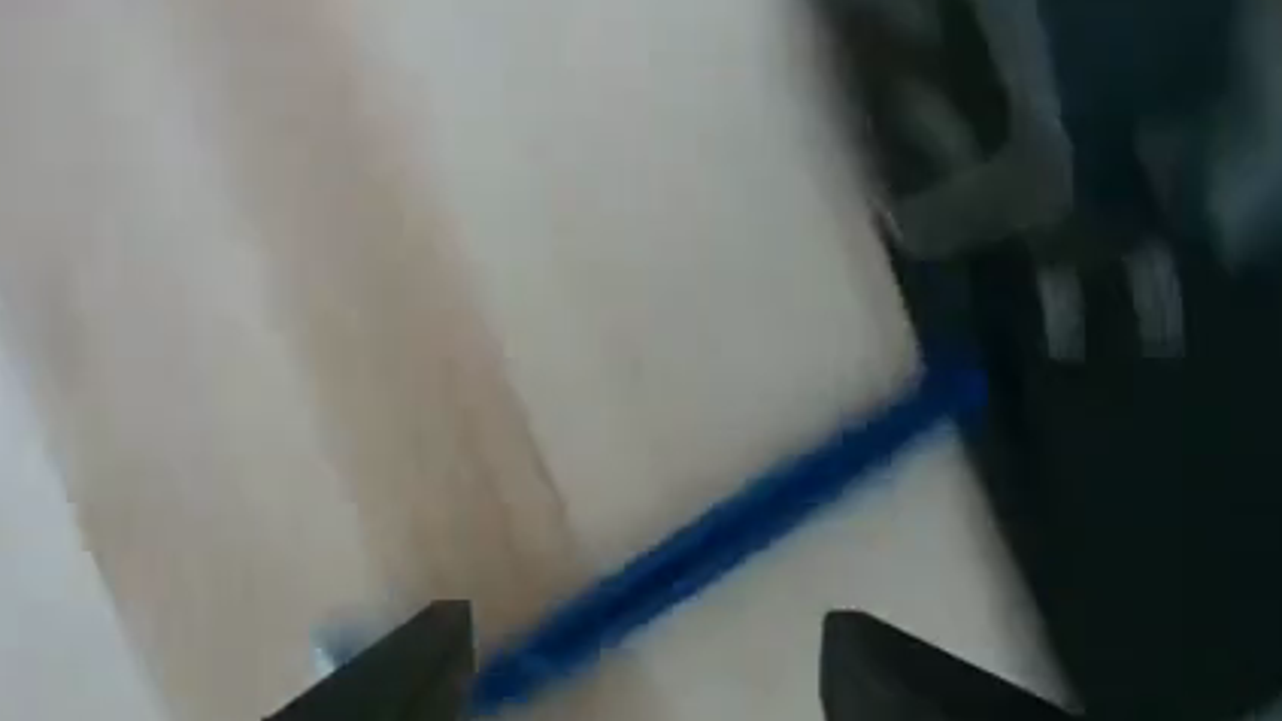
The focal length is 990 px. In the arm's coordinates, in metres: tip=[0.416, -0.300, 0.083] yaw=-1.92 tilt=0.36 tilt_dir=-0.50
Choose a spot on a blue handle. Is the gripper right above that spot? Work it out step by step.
Blue handle: at (734, 540)
Spot straight below the gripper: (605, 596)
Gap right in the picture ≈ 0.021 m
Gap up in the picture ≈ 0.009 m
Picture right, in the arm's axes = (cos(yaw), sin(yaw)) = (cos(-1.92), sin(-1.92)) = (-0.342, -0.940)
Picture up, in the arm's axes = (-sin(yaw), cos(yaw)) = (0.940, -0.342)
Move = gap right * picture right + gap up * picture up = 0.021 * (-0.342, -0.940) + 0.009 * (0.940, -0.342) = (0.001, -0.023) m
Target = tip + move = (0.416, -0.300) + (0.001, -0.023) = (0.417, -0.323) m
Length of the move = sqrt(0.001^2 + (-0.023)^2) = 0.023 m
Lined up (within 0.02 m)? 0.023 >= 0.02, so no
